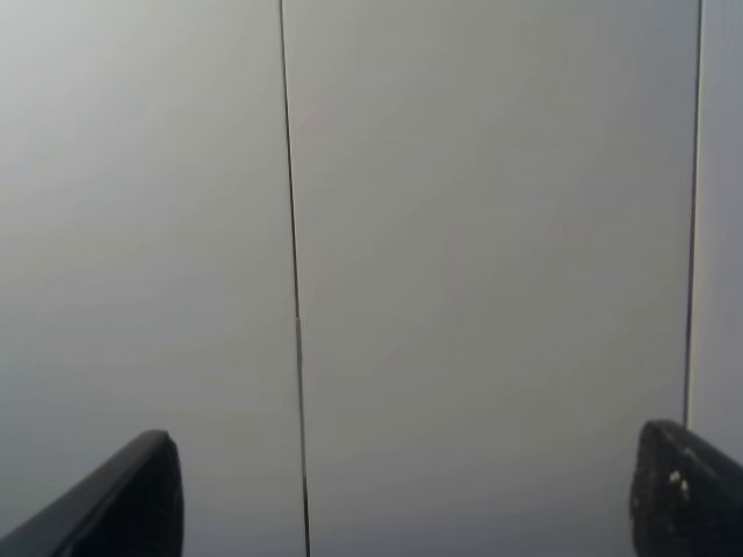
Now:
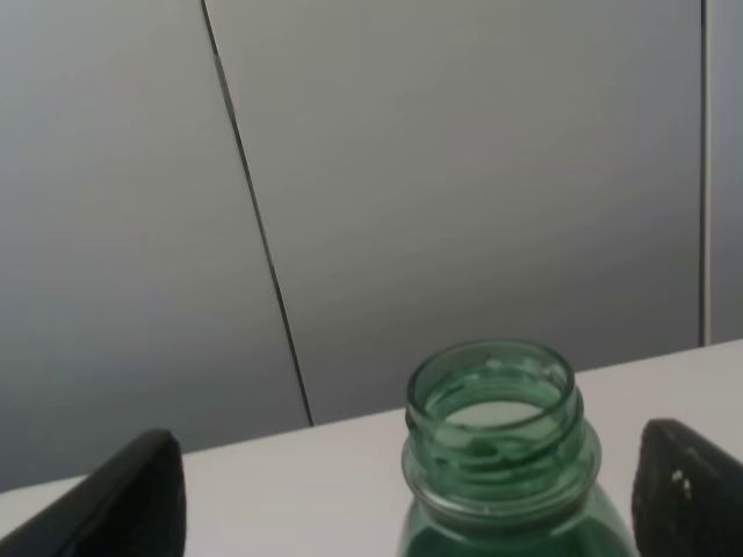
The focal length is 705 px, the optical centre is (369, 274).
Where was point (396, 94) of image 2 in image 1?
[432, 363]
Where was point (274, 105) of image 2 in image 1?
[334, 357]
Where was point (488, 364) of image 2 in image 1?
out of view
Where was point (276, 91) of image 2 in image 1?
[338, 347]
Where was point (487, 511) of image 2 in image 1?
out of view
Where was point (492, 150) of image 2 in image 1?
[504, 418]
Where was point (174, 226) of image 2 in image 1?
[232, 440]
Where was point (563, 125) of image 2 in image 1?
[565, 408]
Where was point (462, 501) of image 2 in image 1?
out of view
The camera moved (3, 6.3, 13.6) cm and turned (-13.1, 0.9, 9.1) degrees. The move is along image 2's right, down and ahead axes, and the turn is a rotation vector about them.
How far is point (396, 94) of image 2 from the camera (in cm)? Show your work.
In image 1: (432, 363)
Lens distortion: small
Corrected for the turn = (432, 363) rotated by (13.1, -0.9, -9.1) degrees = (421, 192)
Shift in y = 192 - 94 = 98 px
Pixels from centre = 192 - 274 = -82 px
Depth = (focal length · move down - pixels from centre · move ahead) / shift = (705 · 6.3 - (-82) · 13.6) / 98 = (4441.5 - (-1115.2)) / 98 = 5556.7 / 98 = 56.7 cm
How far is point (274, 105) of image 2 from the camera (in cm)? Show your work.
In image 1: (334, 357)
Lens distortion: small
Corrected for the turn = (334, 357) rotated by (13.1, -0.9, -9.1) degrees = (324, 201)
Shift in y = 201 - 105 = 96 px
Pixels from centre = 201 - 274 = -73 px
Depth = (focal length · move down - pixels from centre · move ahead) / shift = (705 · 6.3 - (-73) · 13.6) / 96 = (4441.5 - (-992.8)) / 96 = 5434.3 / 96 = 56.6 cm
